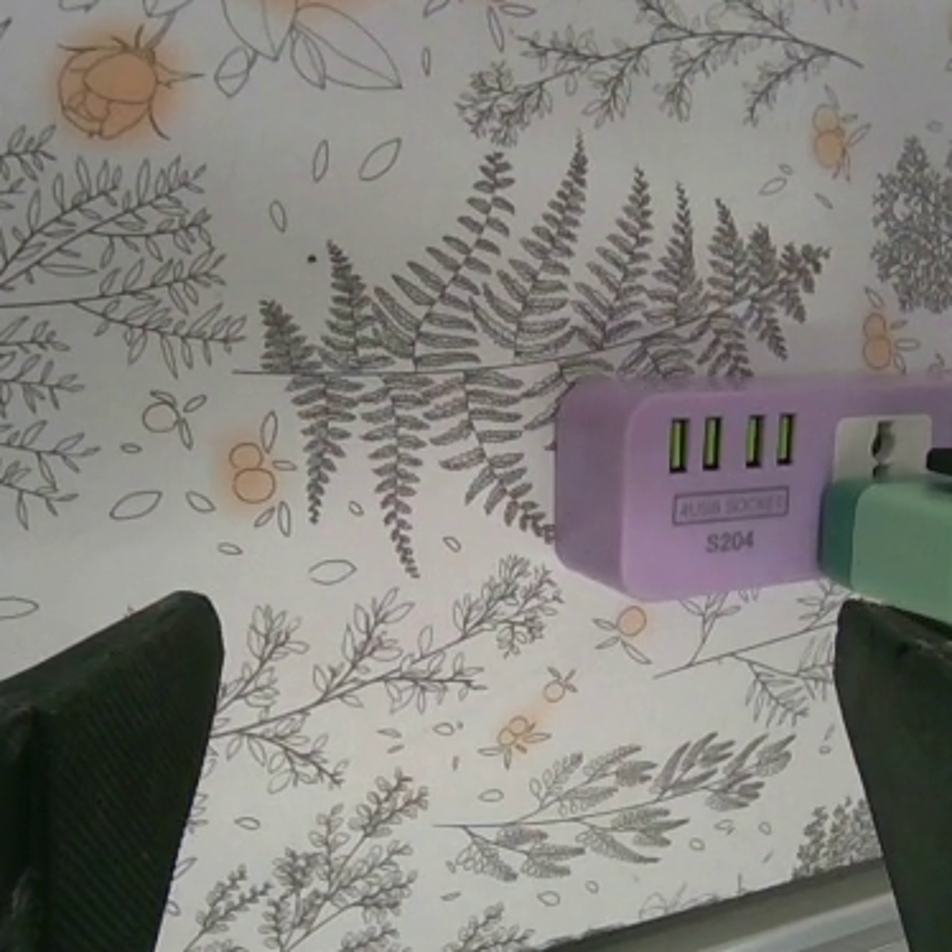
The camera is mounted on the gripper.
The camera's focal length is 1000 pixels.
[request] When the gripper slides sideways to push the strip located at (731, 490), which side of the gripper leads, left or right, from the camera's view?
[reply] right
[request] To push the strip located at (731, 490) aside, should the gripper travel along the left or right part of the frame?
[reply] right
